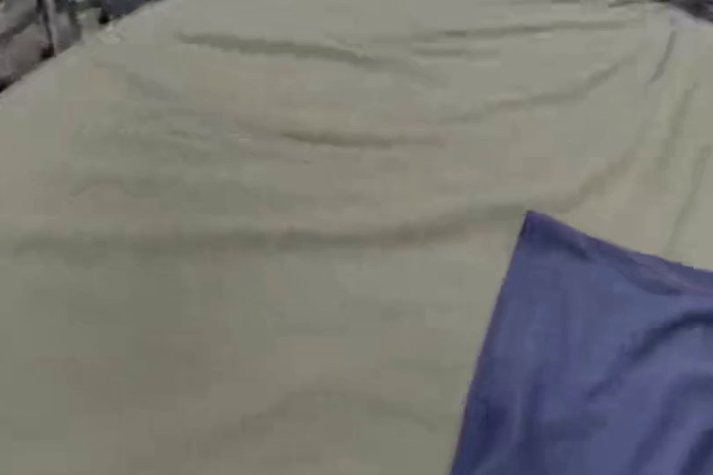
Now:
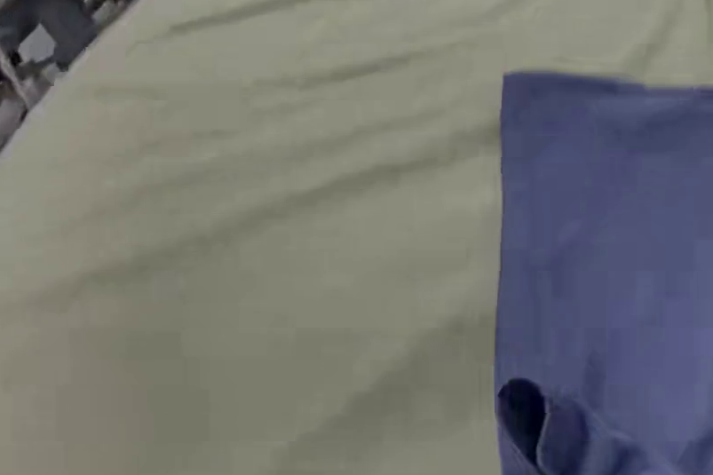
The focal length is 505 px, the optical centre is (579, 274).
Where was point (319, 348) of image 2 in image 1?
[223, 363]
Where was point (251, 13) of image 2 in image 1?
[270, 46]
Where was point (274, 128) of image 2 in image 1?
[251, 163]
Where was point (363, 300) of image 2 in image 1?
[271, 336]
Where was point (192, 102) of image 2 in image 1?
[193, 111]
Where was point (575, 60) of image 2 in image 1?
[523, 181]
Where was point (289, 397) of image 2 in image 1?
[187, 393]
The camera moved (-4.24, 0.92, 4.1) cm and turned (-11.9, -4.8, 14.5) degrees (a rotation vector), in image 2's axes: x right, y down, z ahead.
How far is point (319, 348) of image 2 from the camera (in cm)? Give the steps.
Same point in image 1: (223, 363)
Lens distortion: too large to triangulate
Depth ~ 23.1 cm
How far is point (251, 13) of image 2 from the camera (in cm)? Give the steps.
Same point in image 1: (270, 46)
Lens distortion: too large to triangulate
Depth ~ 43.8 cm
